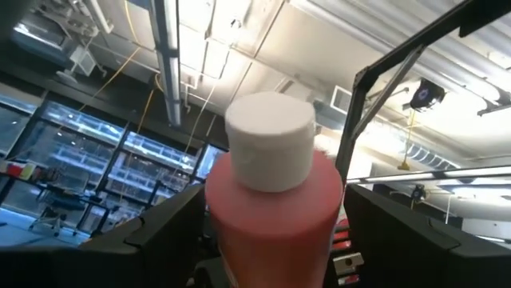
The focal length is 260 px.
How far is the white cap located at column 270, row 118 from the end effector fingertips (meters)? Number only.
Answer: 0.04
